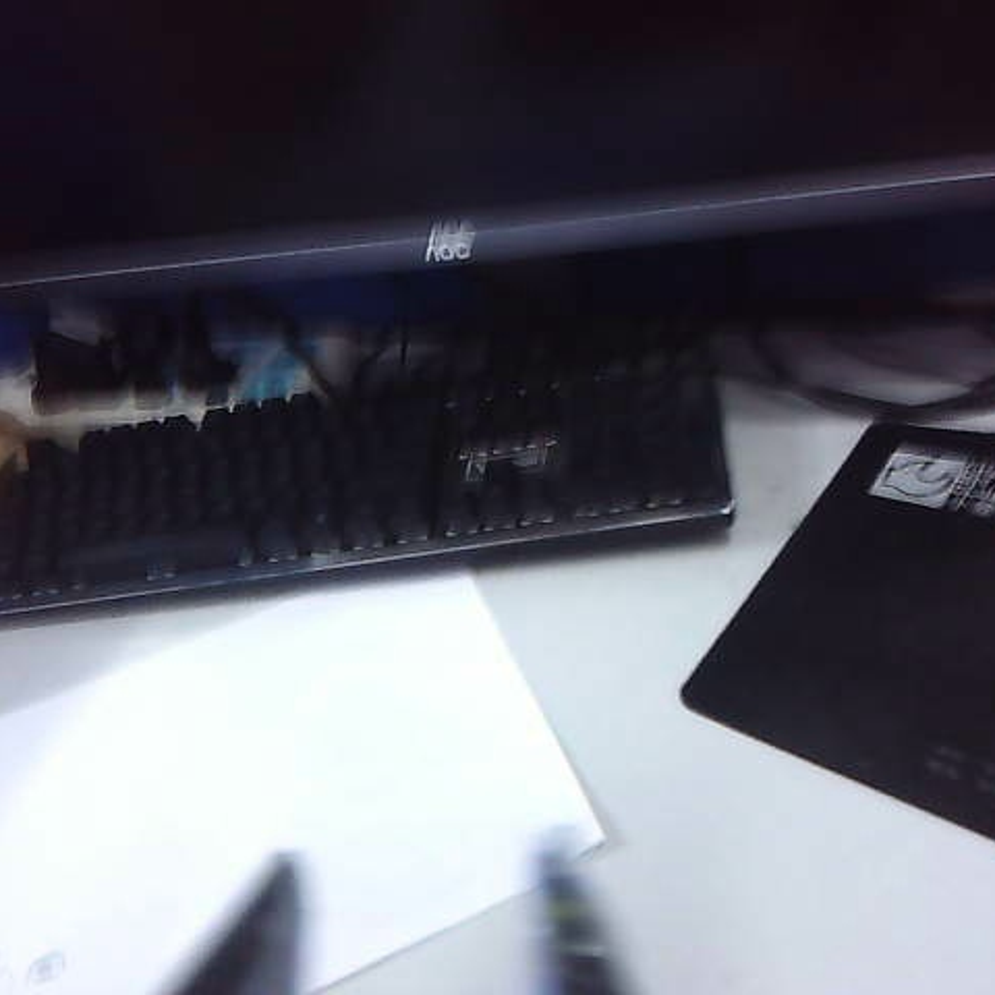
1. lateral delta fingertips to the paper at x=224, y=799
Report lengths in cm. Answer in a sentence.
To be in line with the paper at x=224, y=799, the fingertips should slide 11.6 cm left.
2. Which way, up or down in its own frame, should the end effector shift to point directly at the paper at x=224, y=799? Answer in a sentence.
For pointing at the paper at x=224, y=799, the required vertical shift in gripper coordinates is down.
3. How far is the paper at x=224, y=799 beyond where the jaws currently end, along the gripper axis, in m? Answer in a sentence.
The gripper's remaining advance to be level with the paper at x=224, y=799 is 0.213 m.
